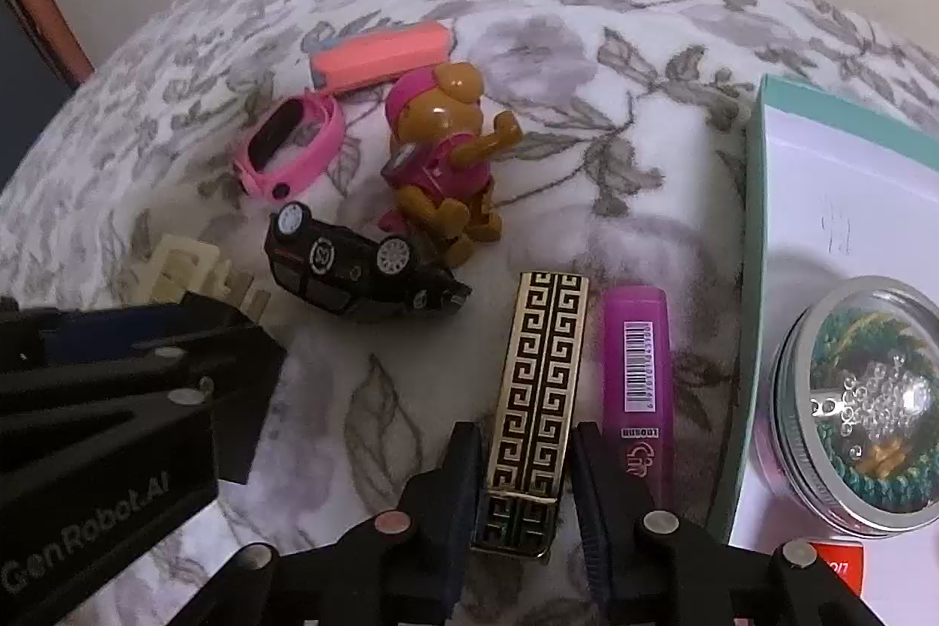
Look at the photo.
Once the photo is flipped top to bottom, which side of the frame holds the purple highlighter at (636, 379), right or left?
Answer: Right
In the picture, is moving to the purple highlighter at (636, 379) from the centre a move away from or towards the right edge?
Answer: Towards
